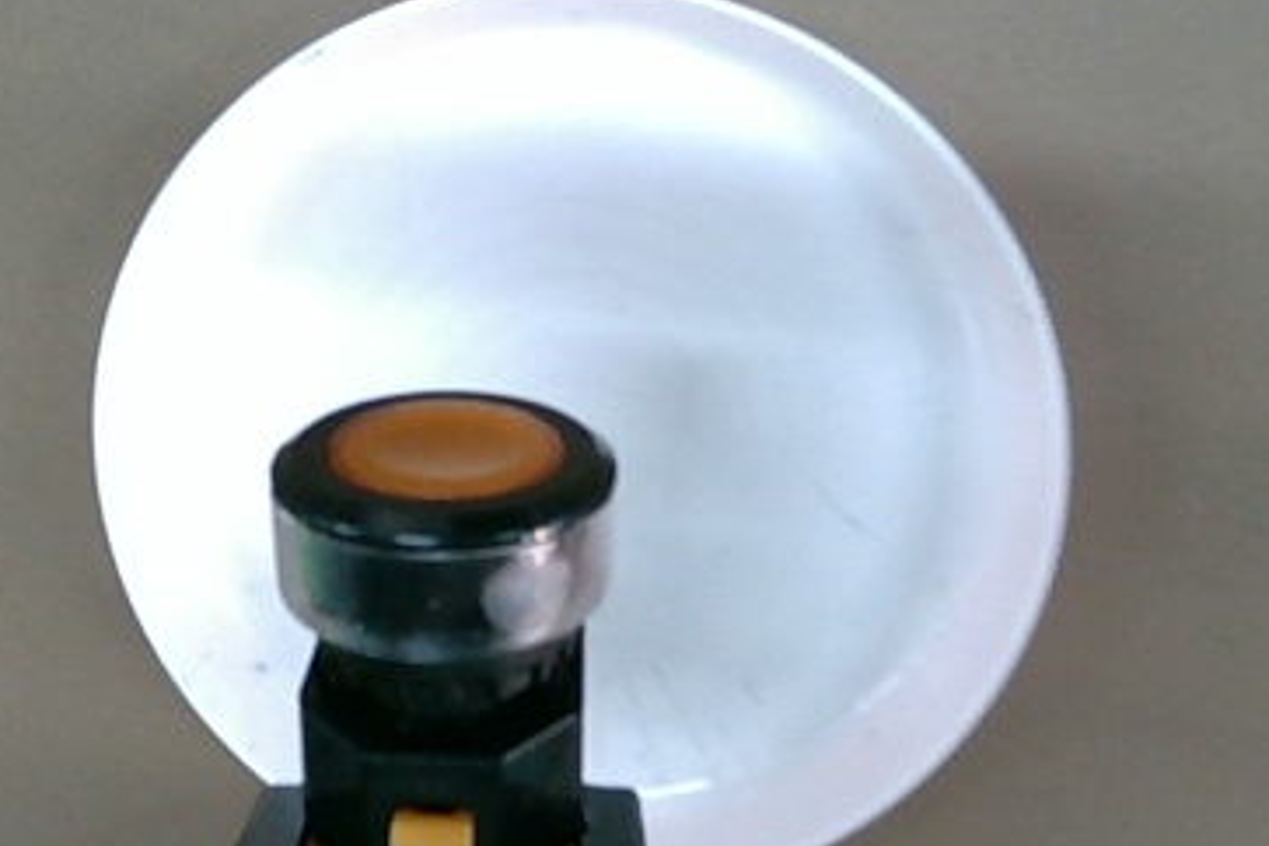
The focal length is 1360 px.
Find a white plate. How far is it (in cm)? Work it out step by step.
Location: (617, 201)
Opposite edges: (121, 283), (1058, 551)
Apparent size = √((1058 − 121)² + (551 − 283)²) = 975 px
Actual size ≈ 18.3 cm
Depth = focal length × actual size / apparent size = 1360 × 18.3 / 975 = 25.5 cm
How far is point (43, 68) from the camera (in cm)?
26.8
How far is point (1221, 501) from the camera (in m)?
0.262
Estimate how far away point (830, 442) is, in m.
0.265
